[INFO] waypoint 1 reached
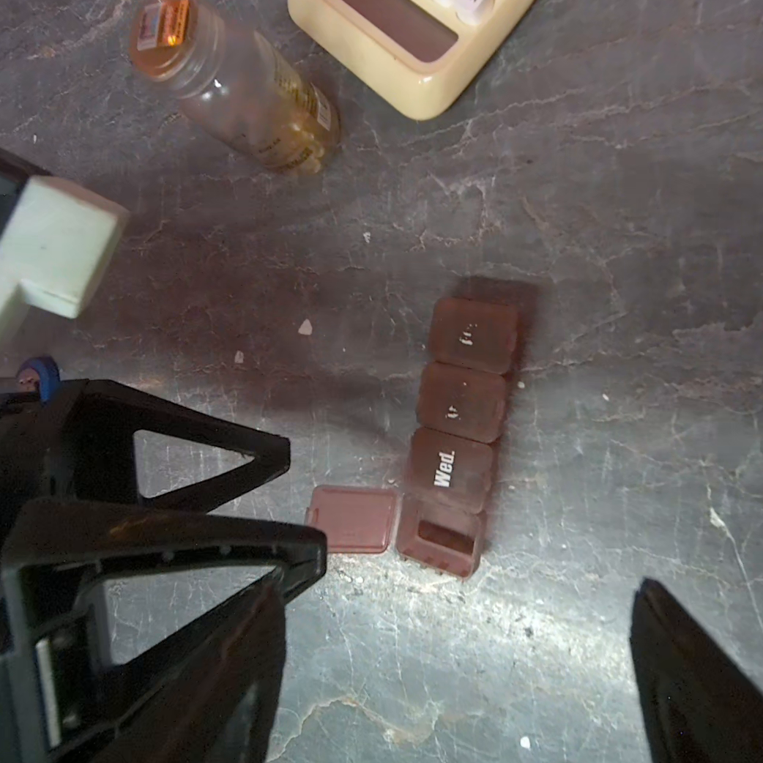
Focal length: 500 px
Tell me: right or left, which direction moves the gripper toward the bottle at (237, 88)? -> Left.
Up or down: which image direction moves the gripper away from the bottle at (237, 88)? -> Down.
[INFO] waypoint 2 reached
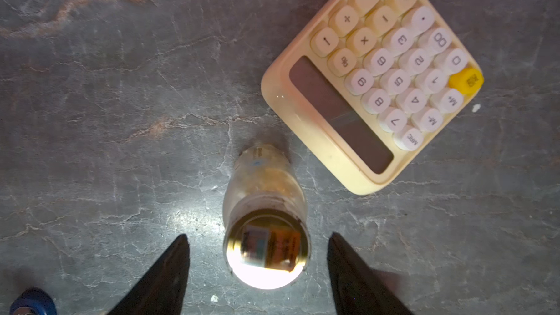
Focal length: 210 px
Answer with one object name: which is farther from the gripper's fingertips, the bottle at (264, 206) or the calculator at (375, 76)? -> The calculator.
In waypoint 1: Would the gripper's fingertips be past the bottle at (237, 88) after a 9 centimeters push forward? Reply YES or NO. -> NO.
